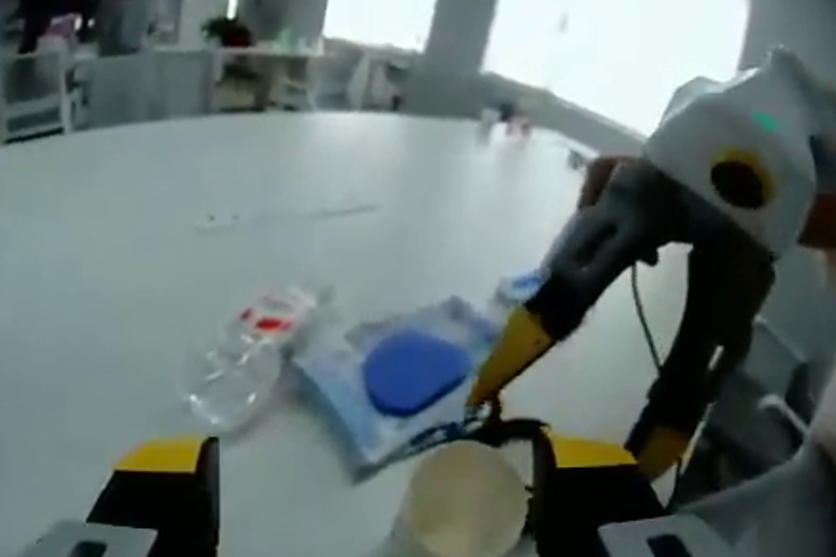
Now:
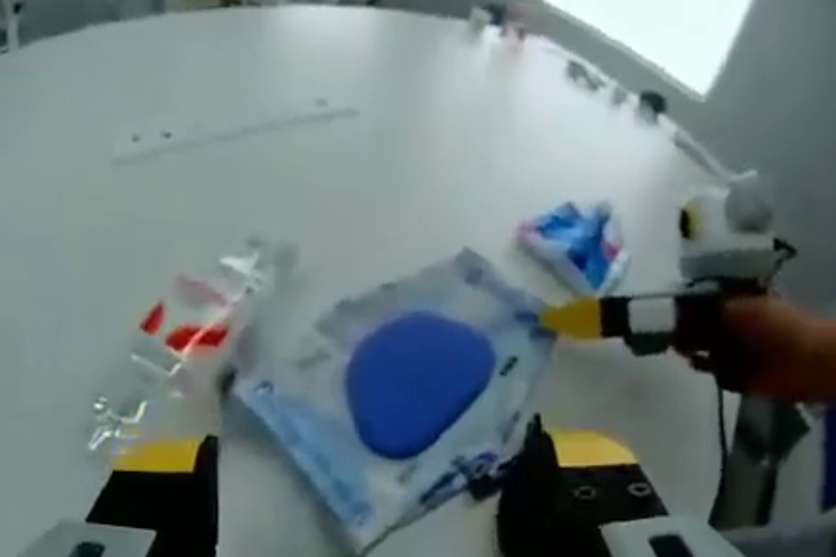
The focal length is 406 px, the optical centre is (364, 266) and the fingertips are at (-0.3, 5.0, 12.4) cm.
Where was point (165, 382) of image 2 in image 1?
[233, 368]
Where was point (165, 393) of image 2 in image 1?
[232, 374]
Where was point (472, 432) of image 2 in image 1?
[449, 405]
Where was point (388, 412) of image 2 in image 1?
[390, 388]
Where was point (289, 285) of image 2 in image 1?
[326, 315]
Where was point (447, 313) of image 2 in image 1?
[436, 335]
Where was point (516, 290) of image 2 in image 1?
[486, 322]
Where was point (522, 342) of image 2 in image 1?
[488, 354]
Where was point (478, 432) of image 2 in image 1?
[453, 405]
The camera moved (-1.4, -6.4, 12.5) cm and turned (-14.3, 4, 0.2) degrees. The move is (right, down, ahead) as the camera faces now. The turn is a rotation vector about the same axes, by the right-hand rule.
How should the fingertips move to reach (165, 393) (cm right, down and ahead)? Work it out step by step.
Match in image 1: (232, 374)
Lens distortion: too large to triangulate
Depth ≈ 15.3 cm
Right of the camera ≈ -8.6 cm
Down from the camera ≈ 5.5 cm
From the fingertips = (right, down, depth) − fingertips = (-8.6, 5.5, 15.3) − (-0.3, 5.0, 12.4) = (-8.3, 0.5, 2.9) cm
Between the fingers? no
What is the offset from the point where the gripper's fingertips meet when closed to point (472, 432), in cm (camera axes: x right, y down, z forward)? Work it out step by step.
Match in image 1: (449, 405)
Lens distortion: noticeable, but triangulation still works here
Corrected for the turn = (449, 405) rotated by (14.3, -4, -0.2) degrees = (416, 297)
Parallax in y = 297 − 432 = -135 px
Pixels from centre = 297 − 266 = 31 px
Depth = (focal length × move down − pixels from centre × move ahead) / parallax = (406 × (-6.4) − 31 × 12.5) / (-135) = (-2598.4 − 387.5) / (-135) = -2985.9 / (-135) = 22.1 cm
Right of the camera ≈ 6.4 cm
Down from the camera ≈ 9.8 cm
From the fingertips = (right, down, depth) − fingertips = (6.4, 9.8, 22.1) − (-0.3, 5.0, 12.4) = (6.7, 4.8, 9.7) cm
Between the fingers? no
